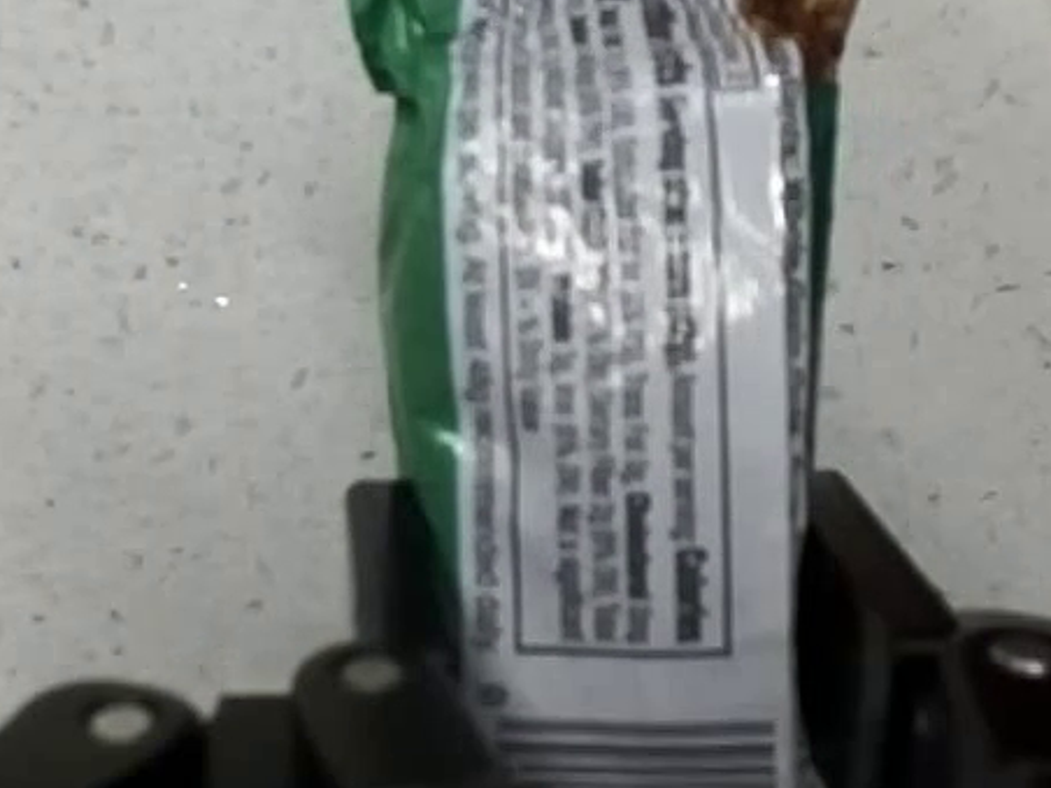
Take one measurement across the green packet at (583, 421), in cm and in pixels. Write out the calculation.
Actual size ≈ 3.8 cm
Opposite edges: (392, 414), (810, 431)
Apparent size = √((810 − 392)² + (431 − 414)²) = 418 px
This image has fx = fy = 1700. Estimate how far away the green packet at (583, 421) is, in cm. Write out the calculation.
Distance = focal length × actual size / apparent size = 1700 × 3.8 / 418 = 15.5 cm
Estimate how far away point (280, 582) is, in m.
0.302
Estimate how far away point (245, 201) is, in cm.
29.0
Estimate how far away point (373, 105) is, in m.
0.284
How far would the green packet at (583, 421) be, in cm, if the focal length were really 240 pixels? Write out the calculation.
Distance = focal length × actual size / apparent size = 240 × 3.8 / 418 = 2.2 cm
